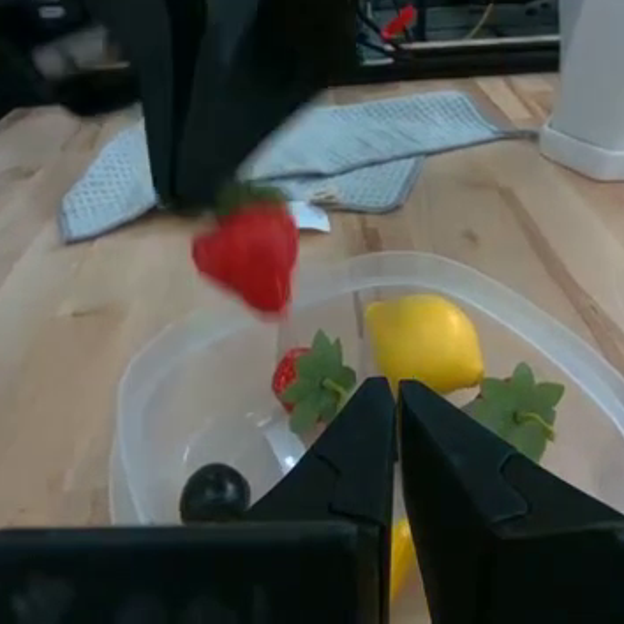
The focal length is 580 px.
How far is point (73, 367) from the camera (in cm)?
29.7
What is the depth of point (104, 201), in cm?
43.0
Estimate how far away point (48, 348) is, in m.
0.309
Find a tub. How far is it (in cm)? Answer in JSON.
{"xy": [201, 388], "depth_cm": 28.1}
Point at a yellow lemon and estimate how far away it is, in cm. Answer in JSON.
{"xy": [422, 344], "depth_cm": 23.4}
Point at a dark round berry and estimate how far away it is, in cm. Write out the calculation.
Location: (217, 494)
Edge pixels: (182, 493), (249, 493)
Size in pixels = 249 - 182 = 67 px
Actual size: about 2.2 cm
Depth = focal length * actual size / size in pixels = 580 * 2.2 / 67 = 19.0 cm
